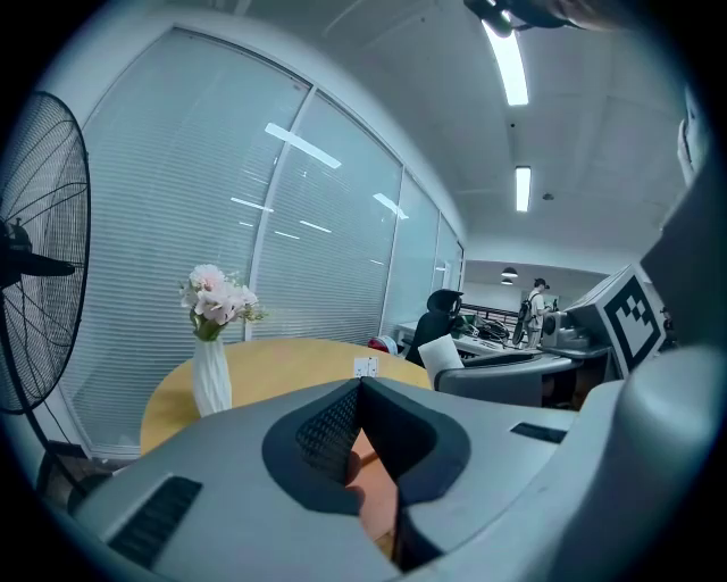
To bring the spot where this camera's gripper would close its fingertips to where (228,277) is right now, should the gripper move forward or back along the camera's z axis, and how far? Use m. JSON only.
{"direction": "forward", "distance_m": 0.150}

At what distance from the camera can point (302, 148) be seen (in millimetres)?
807

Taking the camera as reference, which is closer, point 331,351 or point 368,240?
point 331,351

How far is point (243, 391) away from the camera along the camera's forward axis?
393 mm

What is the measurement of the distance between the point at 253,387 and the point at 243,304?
34.7 centimetres

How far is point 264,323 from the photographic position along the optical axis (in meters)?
0.819

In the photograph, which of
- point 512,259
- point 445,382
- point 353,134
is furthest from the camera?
point 512,259

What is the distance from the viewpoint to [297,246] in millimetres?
903

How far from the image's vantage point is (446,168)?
7.854ft

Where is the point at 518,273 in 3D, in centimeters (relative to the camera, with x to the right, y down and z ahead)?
(413.5, -47.2, 365.6)

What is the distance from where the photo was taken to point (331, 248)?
107.0 centimetres

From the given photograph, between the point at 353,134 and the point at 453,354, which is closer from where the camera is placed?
the point at 453,354

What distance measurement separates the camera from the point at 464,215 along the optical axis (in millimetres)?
3364

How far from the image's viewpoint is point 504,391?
9.1 centimetres

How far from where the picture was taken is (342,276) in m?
1.175

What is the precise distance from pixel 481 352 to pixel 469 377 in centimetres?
152.2

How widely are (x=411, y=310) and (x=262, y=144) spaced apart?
2028mm

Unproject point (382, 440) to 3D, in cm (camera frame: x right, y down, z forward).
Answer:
(1.0, 8.1, 7.5)

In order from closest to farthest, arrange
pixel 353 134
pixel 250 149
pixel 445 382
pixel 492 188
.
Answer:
pixel 445 382
pixel 250 149
pixel 353 134
pixel 492 188

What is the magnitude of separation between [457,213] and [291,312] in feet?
11.481

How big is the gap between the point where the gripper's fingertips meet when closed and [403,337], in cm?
177.0

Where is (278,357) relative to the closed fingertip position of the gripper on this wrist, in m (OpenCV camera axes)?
(-0.368, 0.229, 0.547)

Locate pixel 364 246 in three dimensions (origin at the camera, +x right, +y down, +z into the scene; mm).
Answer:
(2, -346, 1290)

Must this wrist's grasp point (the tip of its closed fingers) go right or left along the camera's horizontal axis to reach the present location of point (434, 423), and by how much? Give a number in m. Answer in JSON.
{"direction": "right", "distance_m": 0.018}

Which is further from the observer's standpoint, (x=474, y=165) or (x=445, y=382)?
(x=474, y=165)

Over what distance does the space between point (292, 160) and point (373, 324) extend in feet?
4.398

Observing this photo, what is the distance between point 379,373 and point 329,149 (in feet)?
4.410
